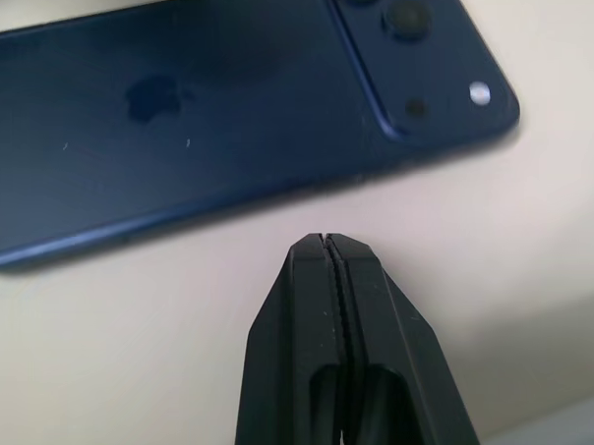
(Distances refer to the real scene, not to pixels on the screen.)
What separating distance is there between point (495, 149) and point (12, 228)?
13.8 cm

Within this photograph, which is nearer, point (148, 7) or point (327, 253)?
point (327, 253)

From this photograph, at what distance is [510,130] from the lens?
4.49 inches

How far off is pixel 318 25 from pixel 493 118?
6.1 centimetres

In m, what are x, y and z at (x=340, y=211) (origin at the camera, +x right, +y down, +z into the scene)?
(0.012, -0.003, 0.109)

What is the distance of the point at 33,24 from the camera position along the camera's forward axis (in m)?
0.127

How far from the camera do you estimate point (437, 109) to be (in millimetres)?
114

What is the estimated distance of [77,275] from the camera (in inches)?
3.97

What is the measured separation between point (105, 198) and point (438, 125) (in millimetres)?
95

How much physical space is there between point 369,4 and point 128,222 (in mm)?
100

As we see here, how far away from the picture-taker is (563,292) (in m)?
0.106

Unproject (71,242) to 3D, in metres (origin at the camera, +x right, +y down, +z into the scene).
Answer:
(-0.058, 0.005, 0.098)

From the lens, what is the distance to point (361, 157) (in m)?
0.109

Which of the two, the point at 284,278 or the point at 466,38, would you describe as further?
the point at 466,38

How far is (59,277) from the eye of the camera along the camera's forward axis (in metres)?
0.101

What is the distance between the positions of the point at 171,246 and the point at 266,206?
28mm

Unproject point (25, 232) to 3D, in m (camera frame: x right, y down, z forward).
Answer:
(-0.071, 0.003, 0.098)

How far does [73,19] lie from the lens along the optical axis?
0.122 metres

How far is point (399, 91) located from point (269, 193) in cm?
5.0

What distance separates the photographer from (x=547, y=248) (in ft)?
0.360
